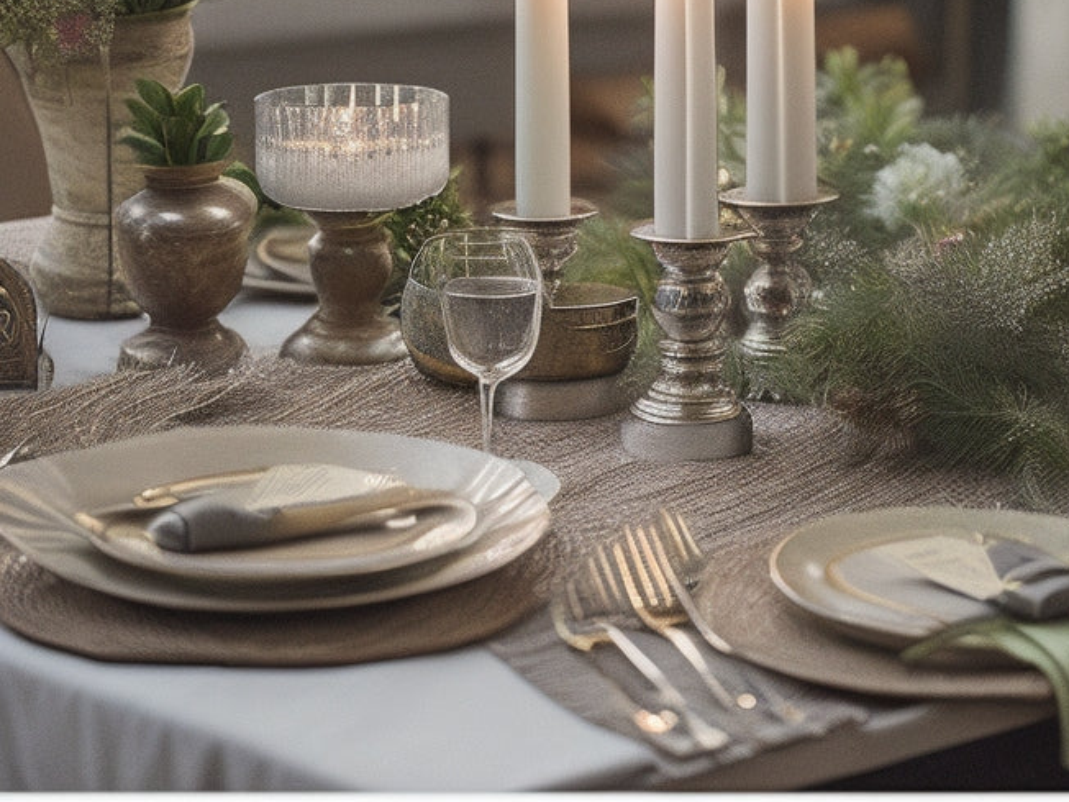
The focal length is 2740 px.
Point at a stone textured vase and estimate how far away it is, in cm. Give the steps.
Pixel: (95, 154)
Edge pixels: (63, 315), (122, 17)
Size in pixels = sqrt((122 - 63)^2 + (315 - 17)^2) = 304 px
Physical size ≈ 22.1 cm
Depth = focal length * physical size / size in pixels = 2740 * 22.1 / 304 = 199.2 cm
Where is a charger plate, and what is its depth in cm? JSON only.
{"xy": [923, 609], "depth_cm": 136.2}
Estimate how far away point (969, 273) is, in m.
1.70
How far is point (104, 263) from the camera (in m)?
2.00
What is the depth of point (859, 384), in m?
1.66
